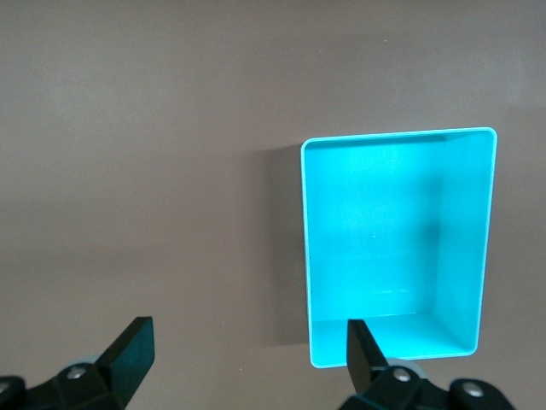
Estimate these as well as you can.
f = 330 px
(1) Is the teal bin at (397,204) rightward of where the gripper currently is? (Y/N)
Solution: Y
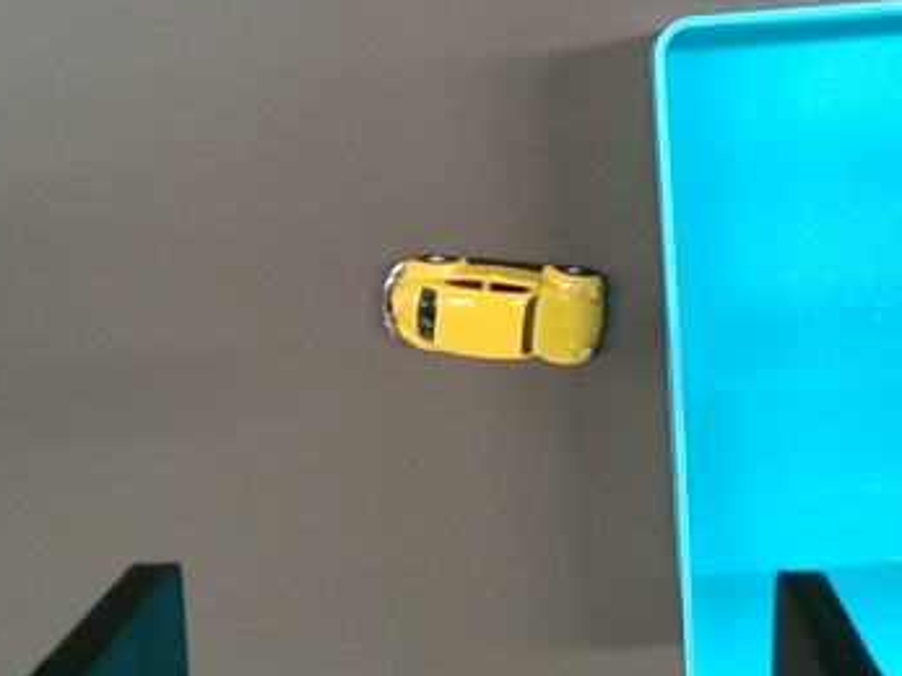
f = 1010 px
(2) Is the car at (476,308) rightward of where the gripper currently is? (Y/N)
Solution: N
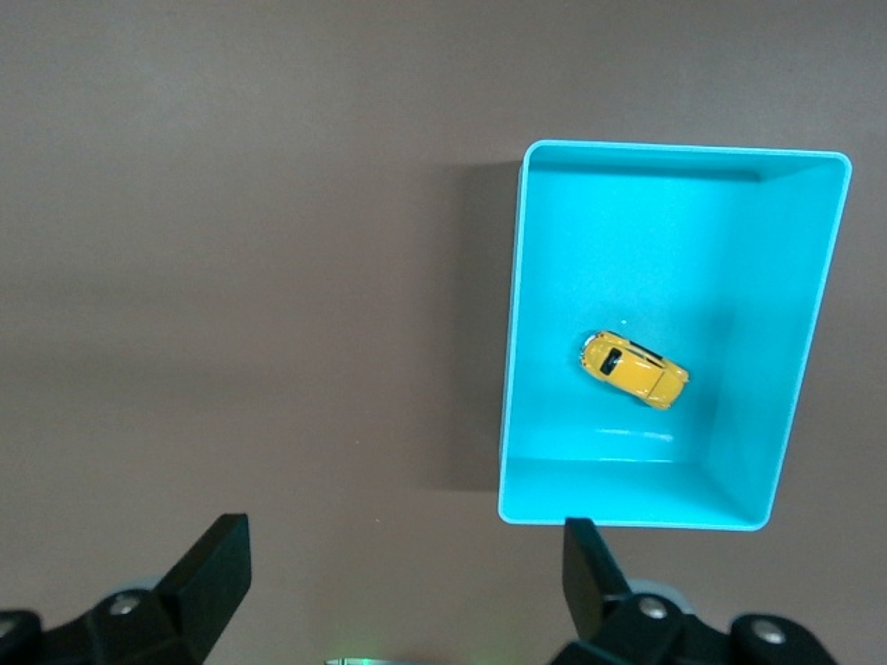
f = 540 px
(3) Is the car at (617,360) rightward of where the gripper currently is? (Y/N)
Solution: Y
